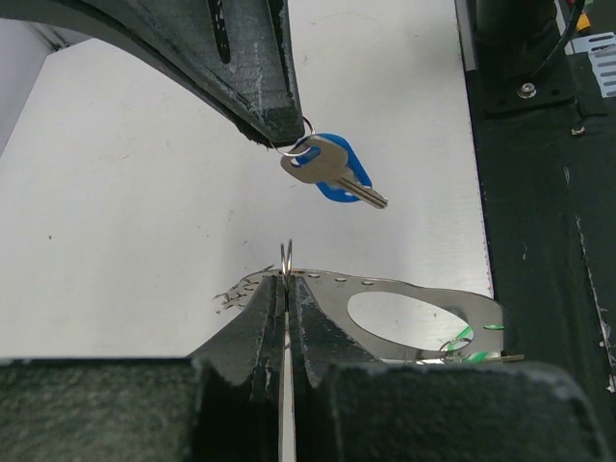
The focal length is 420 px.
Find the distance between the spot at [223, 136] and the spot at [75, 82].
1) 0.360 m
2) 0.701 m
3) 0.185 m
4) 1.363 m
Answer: 1
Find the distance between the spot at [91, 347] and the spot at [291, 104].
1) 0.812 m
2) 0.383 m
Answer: 2
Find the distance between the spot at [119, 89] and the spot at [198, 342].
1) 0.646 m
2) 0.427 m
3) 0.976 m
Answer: 2
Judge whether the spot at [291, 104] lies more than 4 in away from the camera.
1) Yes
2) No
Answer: 1
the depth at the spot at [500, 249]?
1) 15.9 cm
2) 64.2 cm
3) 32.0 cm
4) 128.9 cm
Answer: 3
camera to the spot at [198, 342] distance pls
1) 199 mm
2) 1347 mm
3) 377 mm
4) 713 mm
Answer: 3
